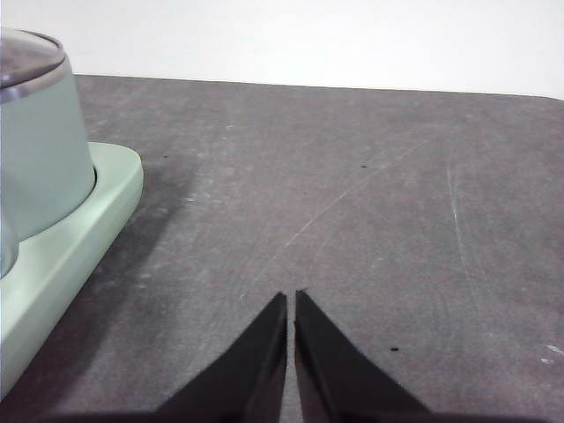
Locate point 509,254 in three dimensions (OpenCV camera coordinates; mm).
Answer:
(184, 37, 334)

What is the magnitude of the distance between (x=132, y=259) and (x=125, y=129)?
0.26 m

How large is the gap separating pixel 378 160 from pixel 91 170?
1.009 ft

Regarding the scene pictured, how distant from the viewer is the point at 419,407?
0.07m

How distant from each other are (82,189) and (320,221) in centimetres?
19.3

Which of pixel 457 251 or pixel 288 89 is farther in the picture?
pixel 288 89

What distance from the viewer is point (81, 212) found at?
0.26 m

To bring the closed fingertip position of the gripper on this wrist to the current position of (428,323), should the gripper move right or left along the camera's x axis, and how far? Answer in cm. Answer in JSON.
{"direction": "right", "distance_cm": 9.3}

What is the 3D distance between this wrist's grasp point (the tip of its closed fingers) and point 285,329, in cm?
1.6

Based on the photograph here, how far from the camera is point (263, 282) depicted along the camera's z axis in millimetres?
295

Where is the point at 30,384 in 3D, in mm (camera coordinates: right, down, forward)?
(-144, 97, 221)

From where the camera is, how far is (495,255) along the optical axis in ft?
1.09

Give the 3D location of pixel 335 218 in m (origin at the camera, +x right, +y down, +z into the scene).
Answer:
(0.043, 0.008, 0.366)

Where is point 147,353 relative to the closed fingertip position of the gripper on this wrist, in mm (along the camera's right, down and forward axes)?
(-86, 57, 118)

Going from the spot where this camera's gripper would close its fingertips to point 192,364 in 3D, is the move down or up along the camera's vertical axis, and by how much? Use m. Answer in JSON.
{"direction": "down", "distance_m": 0.062}

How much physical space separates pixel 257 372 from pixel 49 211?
0.728ft

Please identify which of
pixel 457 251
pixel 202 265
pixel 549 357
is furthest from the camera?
pixel 457 251

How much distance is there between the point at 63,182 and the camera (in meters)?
0.25

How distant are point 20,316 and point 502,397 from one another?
26.1cm

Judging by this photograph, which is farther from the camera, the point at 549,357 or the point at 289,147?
the point at 289,147

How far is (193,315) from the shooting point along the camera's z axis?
268mm

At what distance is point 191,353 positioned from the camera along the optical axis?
243 mm

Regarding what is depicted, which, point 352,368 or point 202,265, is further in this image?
point 202,265

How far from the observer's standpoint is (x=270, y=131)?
1.724ft

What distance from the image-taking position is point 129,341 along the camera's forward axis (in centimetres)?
24.8

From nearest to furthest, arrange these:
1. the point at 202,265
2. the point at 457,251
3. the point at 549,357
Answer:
1. the point at 549,357
2. the point at 202,265
3. the point at 457,251

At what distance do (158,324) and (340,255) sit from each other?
0.485ft
